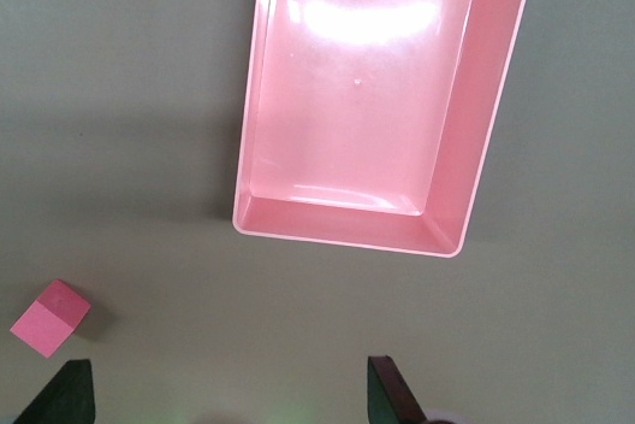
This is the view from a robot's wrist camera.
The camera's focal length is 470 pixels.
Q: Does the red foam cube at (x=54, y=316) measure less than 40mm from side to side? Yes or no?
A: no
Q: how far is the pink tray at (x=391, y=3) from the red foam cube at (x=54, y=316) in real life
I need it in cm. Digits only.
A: 54.1
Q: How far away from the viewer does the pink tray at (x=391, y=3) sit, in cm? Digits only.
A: 50.5
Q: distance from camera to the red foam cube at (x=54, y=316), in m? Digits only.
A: 0.574
